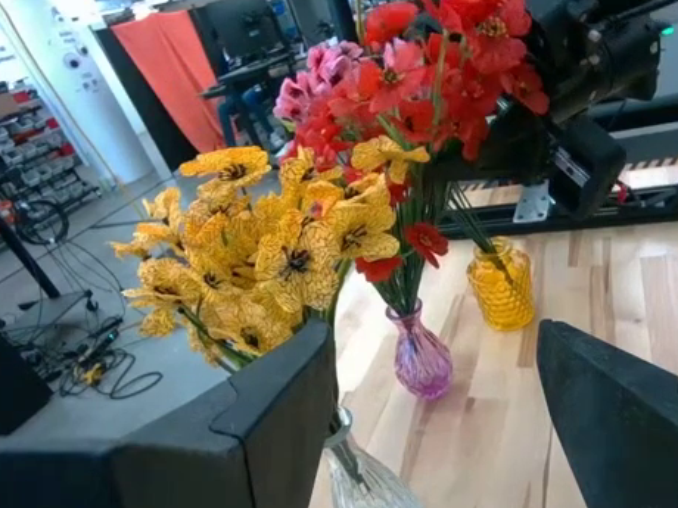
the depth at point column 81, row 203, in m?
5.711 m from the camera.

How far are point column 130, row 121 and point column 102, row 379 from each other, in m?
~3.956 m

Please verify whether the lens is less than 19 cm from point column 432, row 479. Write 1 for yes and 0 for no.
0

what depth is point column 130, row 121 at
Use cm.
I'd estimate 565.6 cm.

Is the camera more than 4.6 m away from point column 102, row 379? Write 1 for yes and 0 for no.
0

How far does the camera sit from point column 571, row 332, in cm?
Estimated at 9.3 cm.

